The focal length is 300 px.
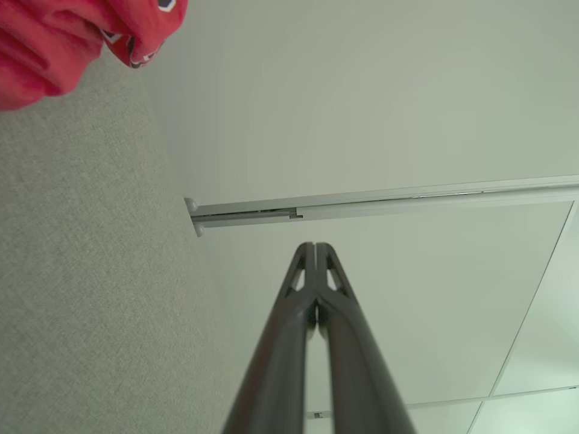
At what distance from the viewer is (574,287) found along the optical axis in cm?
89.4

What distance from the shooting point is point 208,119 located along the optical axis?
0.682 m

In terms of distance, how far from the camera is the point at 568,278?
0.878 metres

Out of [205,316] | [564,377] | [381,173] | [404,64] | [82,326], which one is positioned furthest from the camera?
[564,377]

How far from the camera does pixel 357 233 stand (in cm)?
81.6

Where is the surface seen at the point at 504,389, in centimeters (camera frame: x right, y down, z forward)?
(96.6, 78.2, 117.3)

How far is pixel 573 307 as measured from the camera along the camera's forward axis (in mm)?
939

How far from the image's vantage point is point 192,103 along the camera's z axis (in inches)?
26.27

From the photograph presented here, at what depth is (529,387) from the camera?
1171 mm

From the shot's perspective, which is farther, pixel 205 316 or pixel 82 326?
pixel 205 316

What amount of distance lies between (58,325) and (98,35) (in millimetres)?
181

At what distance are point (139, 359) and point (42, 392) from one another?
0.297ft

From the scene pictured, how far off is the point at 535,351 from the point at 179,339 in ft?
4.597

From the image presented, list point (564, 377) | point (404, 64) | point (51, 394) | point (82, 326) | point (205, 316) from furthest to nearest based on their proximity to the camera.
point (564, 377) → point (404, 64) → point (205, 316) → point (82, 326) → point (51, 394)

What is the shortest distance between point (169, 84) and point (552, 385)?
1.879m

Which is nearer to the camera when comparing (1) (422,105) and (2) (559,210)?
(1) (422,105)

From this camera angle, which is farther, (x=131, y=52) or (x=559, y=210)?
(x=559, y=210)

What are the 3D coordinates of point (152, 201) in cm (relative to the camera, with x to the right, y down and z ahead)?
(-13.9, -1.5, 31.8)

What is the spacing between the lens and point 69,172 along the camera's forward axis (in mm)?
209

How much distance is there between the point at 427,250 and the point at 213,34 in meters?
0.759

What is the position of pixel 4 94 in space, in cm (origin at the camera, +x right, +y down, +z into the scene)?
(-13.1, -5.7, 14.5)

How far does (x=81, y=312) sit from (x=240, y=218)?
610mm

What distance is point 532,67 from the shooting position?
0.602 m
